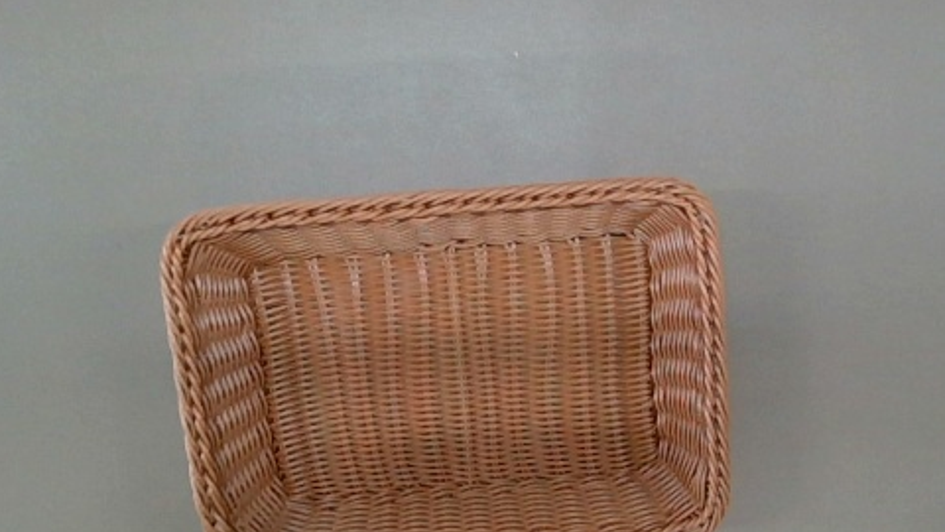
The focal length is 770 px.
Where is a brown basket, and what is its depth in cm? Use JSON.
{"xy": [434, 381], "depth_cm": 53.6}
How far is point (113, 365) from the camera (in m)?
0.523
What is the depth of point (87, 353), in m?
0.521
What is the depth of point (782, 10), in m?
0.514
